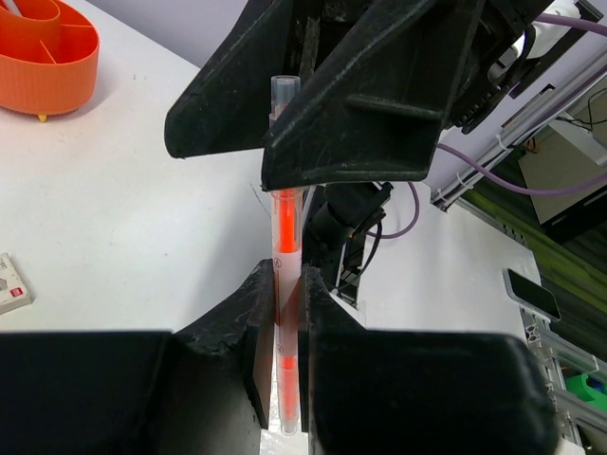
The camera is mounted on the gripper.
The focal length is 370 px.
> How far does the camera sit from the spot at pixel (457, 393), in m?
0.031 m.
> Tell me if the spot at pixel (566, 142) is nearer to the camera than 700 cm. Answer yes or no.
Yes.
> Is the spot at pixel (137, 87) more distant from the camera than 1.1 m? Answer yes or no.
No.
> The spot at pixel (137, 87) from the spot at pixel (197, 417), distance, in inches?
25.8 in.
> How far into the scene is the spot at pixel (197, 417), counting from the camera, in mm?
55 mm.
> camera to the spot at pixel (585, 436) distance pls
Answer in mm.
645 mm.
